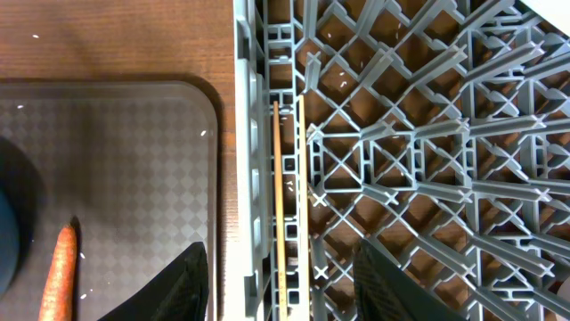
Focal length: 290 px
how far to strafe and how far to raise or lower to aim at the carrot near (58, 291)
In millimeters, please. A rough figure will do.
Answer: 235 mm to the left and 178 mm down
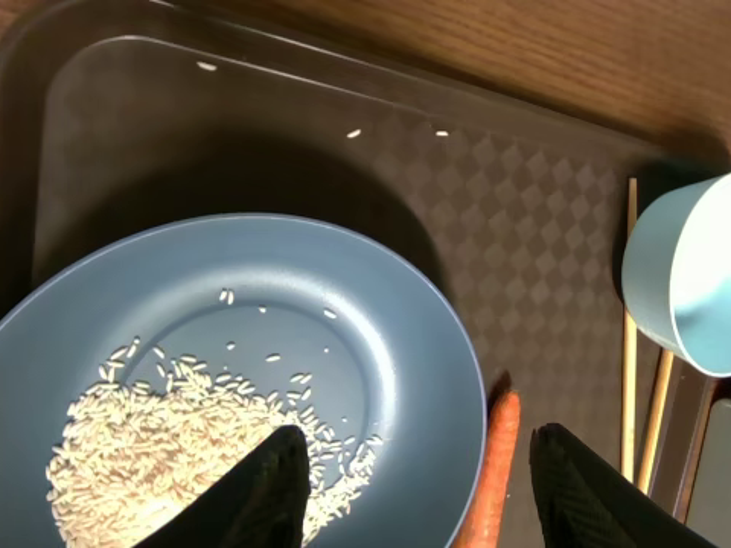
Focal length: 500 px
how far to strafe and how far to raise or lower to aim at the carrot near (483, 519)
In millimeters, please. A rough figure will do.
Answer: 35 mm to the right and 169 mm down
